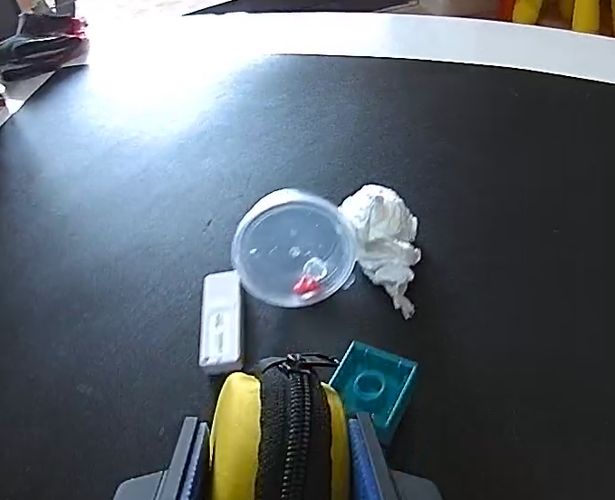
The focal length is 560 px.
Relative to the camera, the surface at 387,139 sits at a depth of 14.7 inches.
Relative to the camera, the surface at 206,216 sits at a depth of 13.6 inches.
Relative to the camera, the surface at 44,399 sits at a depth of 10.6 inches.
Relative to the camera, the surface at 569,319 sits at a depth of 10.1 inches.
